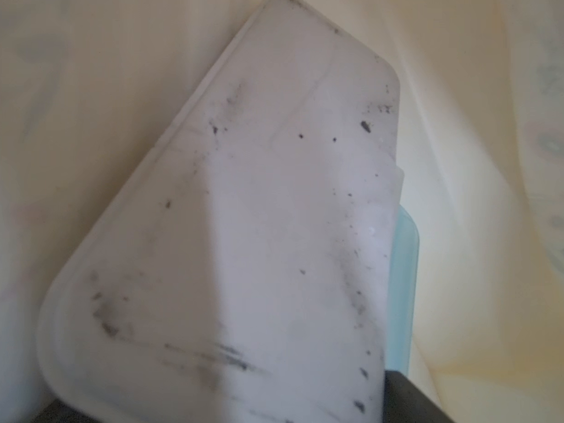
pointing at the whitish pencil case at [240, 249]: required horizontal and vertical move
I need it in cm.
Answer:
Left by 0.0 cm / up by 4.1 cm.
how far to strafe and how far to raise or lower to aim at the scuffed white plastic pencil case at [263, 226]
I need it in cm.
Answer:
Right by 0.6 cm / up by 4.3 cm.
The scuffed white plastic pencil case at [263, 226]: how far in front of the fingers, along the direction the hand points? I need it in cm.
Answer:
1.4 cm.
